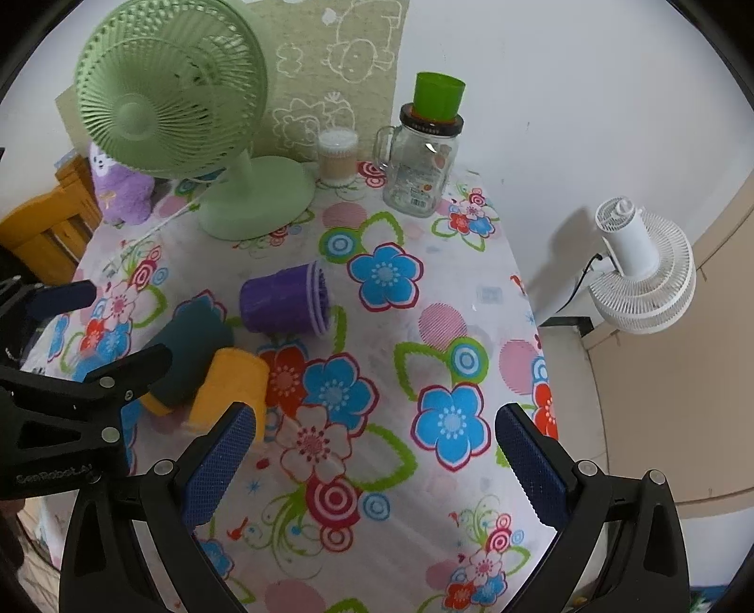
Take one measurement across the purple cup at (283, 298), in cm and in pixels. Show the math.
Real size ≈ 5.6 cm
Edges: (277, 272), (291, 333)
Apparent size = sqrt((291 - 277)^2 + (333 - 272)^2) = 63 px
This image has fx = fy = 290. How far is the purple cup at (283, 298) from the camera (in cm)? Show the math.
Depth = focal length * real size / apparent size = 290 * 5.6 / 63 = 25.8 cm
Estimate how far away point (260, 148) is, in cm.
38.4
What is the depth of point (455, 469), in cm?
23.7
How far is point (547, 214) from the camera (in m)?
0.544
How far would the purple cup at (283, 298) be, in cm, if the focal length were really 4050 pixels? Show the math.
Depth = focal length * real size / apparent size = 4050 * 5.6 / 63 = 360.0 cm
